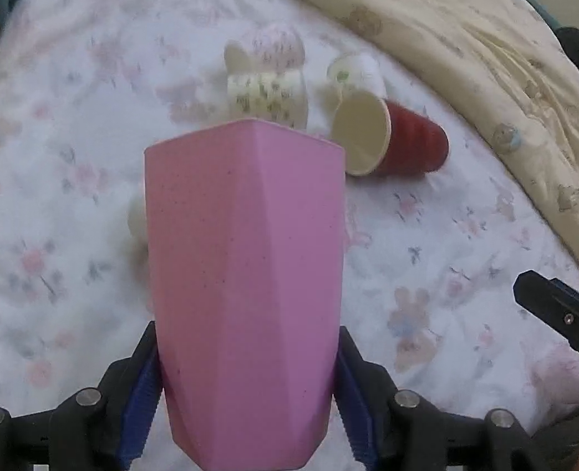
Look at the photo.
### Give me the direct distance from the spot at (61, 27) to the spot at (55, 6). (in cm) Roughly is fine.
The distance is about 6 cm.

### Judge whether the spot at (24, 74) lies more than 10 cm away from the camera.
Yes.

### Work out how far the spot at (98, 5) is from the camera's viewpoint. (in cm) Roughly is fine.
I'd say 34 cm.

### What's farther from the viewpoint: the spot at (61, 27) or the spot at (233, 190)?
The spot at (61, 27) is further away.

### Let me know the depth of the spot at (55, 6). (in cm) Roughly is fine.
I'd estimate 30 cm.

